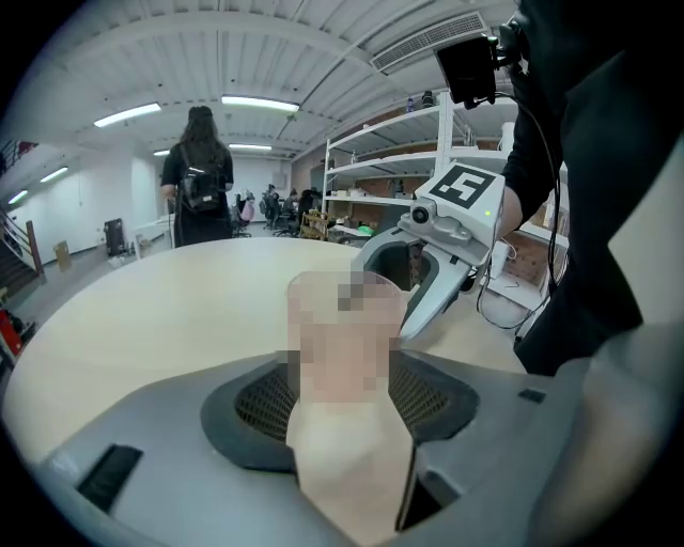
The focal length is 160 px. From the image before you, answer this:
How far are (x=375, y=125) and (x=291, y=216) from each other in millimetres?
2866

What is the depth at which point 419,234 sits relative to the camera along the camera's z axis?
161 millimetres

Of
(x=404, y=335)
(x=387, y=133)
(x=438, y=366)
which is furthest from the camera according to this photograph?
(x=387, y=133)

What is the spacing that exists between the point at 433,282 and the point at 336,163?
350.3 cm

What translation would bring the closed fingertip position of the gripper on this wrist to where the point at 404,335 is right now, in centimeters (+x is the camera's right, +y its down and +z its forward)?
(3.7, -0.6, 0.0)

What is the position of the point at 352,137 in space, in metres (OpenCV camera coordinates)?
(0.131, -2.024, 2.010)

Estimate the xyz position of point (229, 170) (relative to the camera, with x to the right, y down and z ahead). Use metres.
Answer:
(-0.798, -0.713, 0.882)

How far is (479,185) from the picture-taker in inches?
4.65

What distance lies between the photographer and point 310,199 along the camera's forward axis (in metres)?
3.331

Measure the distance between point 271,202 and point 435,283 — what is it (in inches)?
201.69

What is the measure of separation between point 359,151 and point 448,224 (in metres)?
3.290

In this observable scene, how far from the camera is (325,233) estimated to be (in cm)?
297.3

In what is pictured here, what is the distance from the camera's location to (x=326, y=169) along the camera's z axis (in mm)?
2760

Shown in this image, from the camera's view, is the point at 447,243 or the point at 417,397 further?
the point at 447,243

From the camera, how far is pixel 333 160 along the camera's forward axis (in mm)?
2741

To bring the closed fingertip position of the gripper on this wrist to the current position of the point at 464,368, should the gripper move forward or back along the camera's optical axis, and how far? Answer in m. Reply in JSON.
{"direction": "back", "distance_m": 0.054}

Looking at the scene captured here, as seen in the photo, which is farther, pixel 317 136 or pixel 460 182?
pixel 317 136

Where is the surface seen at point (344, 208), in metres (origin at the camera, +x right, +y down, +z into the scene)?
(0.028, -1.373, 3.371)

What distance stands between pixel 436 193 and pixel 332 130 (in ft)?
15.321

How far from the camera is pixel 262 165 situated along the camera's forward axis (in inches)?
176.60

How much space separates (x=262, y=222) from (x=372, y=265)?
18.499 feet

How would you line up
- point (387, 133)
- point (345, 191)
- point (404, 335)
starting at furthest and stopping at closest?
point (345, 191), point (387, 133), point (404, 335)

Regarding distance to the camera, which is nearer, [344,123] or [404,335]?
[404,335]

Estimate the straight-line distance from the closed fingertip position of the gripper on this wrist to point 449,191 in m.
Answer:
0.168

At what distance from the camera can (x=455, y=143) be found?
1.369 meters

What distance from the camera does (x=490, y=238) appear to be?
11.4 centimetres

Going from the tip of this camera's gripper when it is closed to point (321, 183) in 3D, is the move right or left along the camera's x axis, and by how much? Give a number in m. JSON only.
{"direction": "left", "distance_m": 0.556}
